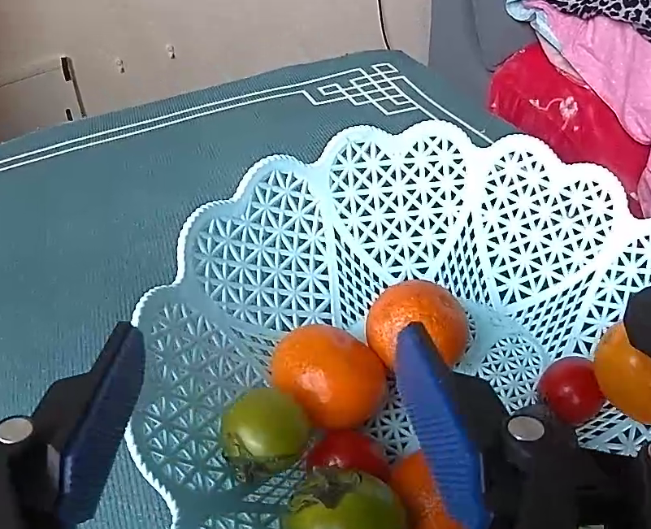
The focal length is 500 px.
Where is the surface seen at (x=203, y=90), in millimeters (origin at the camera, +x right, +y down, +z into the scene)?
(-97, -139, 376)

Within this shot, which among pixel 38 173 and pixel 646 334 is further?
pixel 38 173

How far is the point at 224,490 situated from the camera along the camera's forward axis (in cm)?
13.8

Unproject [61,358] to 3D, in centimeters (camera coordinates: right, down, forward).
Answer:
(-11.9, 4.6, 20.4)

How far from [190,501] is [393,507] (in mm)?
56

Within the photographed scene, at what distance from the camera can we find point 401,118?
1.125 ft

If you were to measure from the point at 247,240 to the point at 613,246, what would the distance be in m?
0.16

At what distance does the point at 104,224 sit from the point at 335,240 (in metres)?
0.14

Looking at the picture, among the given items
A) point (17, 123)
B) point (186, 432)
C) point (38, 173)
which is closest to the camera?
point (186, 432)

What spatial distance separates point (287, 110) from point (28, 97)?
1.08 m

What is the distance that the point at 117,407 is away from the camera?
0.09 metres

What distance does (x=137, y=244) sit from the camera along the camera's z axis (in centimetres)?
25.8

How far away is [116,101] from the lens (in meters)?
1.22

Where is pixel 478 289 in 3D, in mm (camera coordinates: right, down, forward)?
(71, 13, 226)

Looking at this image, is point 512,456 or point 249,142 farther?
point 249,142

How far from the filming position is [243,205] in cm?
19.5

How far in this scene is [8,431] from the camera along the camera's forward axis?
69 mm

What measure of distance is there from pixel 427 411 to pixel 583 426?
12.1 centimetres

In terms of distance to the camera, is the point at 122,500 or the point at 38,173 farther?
the point at 38,173

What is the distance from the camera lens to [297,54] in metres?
1.39

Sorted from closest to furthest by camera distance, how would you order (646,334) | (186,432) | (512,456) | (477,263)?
1. (512,456)
2. (646,334)
3. (186,432)
4. (477,263)

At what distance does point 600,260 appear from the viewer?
20.3 cm

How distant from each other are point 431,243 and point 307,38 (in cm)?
130.9
